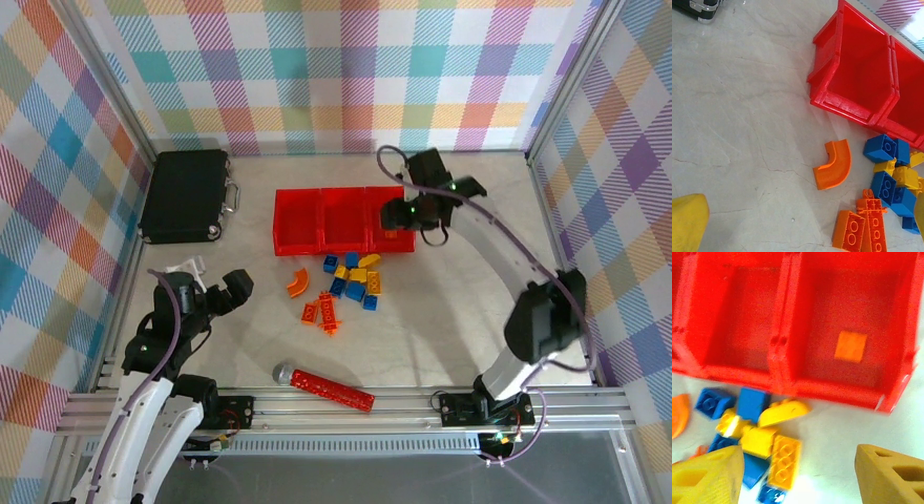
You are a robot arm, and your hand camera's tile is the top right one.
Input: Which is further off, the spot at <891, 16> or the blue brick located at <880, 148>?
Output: The spot at <891, 16>
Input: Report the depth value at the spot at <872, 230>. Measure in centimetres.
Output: 28.7 cm
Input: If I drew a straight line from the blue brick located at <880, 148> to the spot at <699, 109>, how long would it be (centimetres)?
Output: 26.1 cm
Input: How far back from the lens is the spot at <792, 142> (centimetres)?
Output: 29.0 cm
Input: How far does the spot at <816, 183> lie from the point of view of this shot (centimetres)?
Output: 28.6 cm
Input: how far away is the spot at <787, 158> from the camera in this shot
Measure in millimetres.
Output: 279 mm
